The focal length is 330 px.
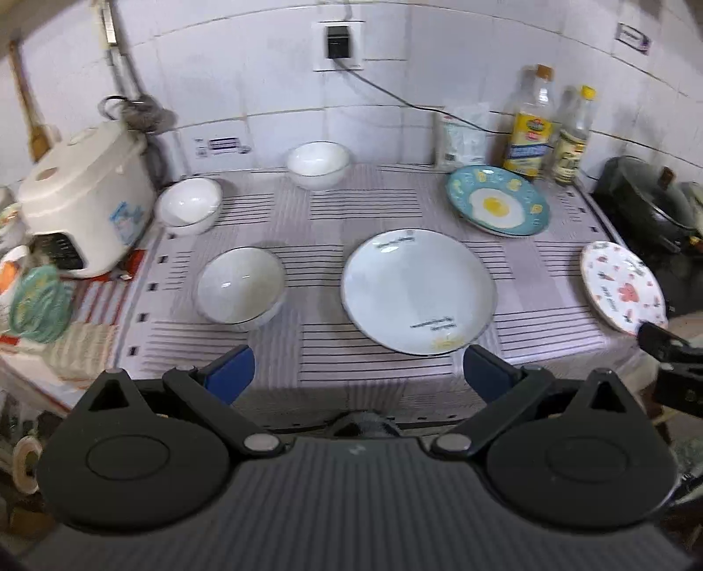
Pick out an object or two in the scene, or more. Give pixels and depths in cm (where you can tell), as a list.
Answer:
- rice cooker (94,194): 36.7 cm
- green basket (40,305)
- large white plate (418,290): 44.0 cm
- blue egg-pattern plate (499,204): 55.8 cm

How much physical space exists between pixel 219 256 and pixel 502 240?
1.452 feet

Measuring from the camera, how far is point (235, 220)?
0.544 m

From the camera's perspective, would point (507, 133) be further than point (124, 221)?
Yes

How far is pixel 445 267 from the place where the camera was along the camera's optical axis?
1.499 feet

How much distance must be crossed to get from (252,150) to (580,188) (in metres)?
0.743

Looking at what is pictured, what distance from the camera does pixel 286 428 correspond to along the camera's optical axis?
1.587ft

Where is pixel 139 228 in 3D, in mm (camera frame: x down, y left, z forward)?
(-77, 391, 497)

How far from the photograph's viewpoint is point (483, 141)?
0.569 m

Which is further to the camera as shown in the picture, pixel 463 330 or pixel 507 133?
pixel 507 133

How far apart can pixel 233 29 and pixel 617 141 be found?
89.1 centimetres

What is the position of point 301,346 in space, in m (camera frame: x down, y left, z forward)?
(0.094, 0.067, 0.396)

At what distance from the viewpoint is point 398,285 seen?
1.458 feet

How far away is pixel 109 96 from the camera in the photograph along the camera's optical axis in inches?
17.23

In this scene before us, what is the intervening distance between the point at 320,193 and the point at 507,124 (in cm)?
41.4

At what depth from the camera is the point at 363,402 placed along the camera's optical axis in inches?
16.31

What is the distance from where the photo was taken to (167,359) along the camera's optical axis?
14.80 inches
